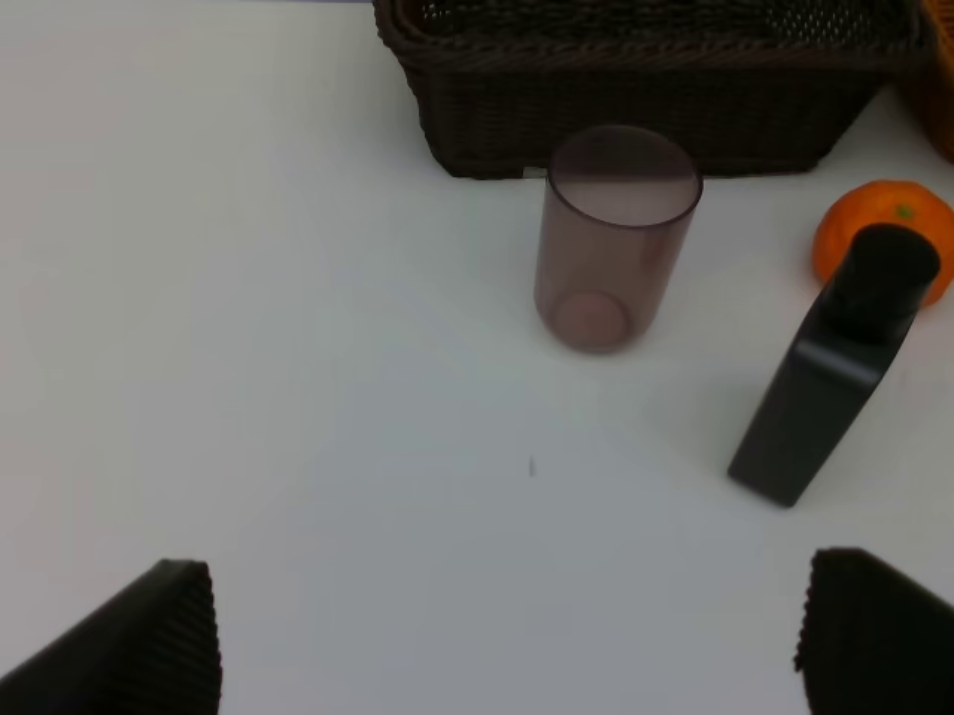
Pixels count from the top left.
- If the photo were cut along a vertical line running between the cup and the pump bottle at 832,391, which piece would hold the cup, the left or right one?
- Left.
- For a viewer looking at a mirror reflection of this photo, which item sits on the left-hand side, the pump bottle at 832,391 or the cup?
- The pump bottle.
